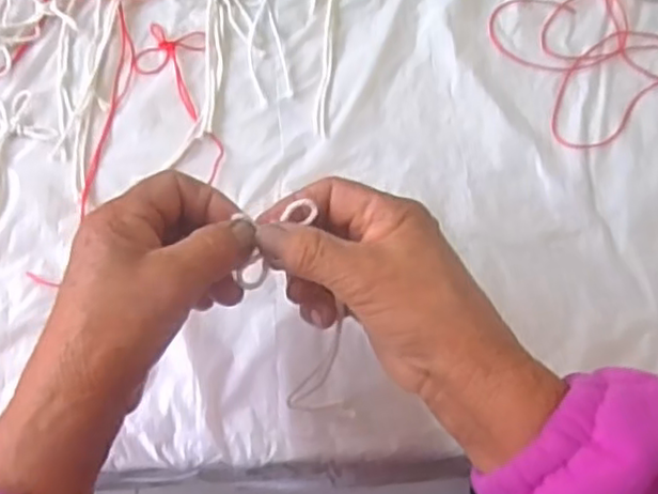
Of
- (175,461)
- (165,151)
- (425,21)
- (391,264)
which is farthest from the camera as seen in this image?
(425,21)

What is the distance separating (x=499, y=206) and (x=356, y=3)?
184 millimetres

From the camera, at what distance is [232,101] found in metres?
0.474

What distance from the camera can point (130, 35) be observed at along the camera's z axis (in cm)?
48.4

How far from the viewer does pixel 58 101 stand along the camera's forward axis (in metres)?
0.462

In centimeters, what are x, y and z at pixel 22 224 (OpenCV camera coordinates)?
(-19.0, -1.4, 42.7)

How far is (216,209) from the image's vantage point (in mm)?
327

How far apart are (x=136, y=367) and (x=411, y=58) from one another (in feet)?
1.049

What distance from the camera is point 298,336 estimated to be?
0.417 m

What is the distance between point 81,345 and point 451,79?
1.090 feet

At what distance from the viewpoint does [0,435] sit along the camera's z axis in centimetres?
26.5

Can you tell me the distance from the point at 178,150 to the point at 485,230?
0.205 metres

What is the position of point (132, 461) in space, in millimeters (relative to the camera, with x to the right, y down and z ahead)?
(-108, 118, 385)

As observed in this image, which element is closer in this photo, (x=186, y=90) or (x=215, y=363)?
(x=215, y=363)

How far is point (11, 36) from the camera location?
473 millimetres

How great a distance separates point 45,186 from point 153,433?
17.1 cm

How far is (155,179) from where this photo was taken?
0.317 meters

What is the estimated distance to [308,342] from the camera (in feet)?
1.364

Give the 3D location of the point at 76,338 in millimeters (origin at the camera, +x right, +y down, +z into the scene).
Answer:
(-99, 36, 271)

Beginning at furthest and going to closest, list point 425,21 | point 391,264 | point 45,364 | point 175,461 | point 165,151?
point 425,21 > point 165,151 > point 175,461 > point 391,264 > point 45,364

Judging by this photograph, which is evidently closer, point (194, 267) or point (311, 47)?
point (194, 267)

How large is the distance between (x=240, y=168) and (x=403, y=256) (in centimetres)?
18.1
